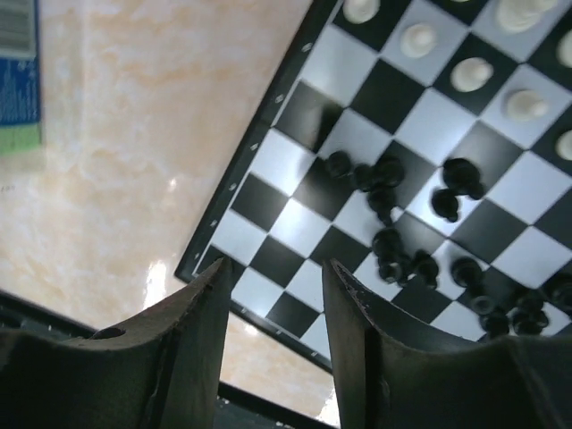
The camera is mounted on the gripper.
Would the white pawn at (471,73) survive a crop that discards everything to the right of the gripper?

no

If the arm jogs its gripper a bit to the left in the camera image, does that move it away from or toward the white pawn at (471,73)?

away from

